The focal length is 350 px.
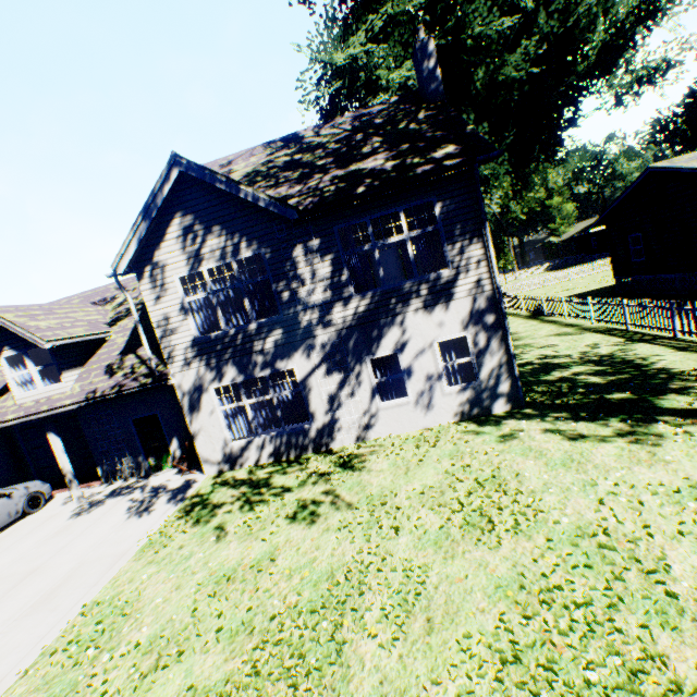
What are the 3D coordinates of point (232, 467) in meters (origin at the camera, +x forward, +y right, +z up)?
(11.31, -3.76, -3.87)

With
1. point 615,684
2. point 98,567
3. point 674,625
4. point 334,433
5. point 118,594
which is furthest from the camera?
point 334,433

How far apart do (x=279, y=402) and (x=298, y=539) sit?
489cm

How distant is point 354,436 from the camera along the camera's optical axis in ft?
35.2

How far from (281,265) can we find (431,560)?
26.4 feet

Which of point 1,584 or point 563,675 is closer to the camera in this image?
point 563,675

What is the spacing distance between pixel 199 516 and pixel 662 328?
1662cm

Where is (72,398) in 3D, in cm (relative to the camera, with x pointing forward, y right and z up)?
(1134, -898, -161)

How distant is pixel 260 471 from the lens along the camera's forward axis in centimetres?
1066

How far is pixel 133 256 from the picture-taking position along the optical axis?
9.98m

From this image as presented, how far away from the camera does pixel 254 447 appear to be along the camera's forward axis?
438 inches

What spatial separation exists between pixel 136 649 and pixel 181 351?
24.1 feet

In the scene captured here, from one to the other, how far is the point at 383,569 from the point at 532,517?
2.62 m

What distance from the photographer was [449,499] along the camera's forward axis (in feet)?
22.7

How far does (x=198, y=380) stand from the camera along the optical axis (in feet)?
35.8

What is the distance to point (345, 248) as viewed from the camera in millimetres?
10219

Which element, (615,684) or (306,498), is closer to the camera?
(615,684)

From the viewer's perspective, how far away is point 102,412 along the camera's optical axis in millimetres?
12844

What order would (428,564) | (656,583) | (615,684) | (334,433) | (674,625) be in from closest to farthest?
(615,684) → (674,625) → (656,583) → (428,564) → (334,433)

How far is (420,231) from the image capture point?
9609 millimetres

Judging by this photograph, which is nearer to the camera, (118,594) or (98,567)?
(118,594)

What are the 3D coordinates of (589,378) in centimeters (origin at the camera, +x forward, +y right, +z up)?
(1084, 750, -93)

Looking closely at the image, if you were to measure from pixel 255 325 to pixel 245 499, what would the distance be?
191 inches
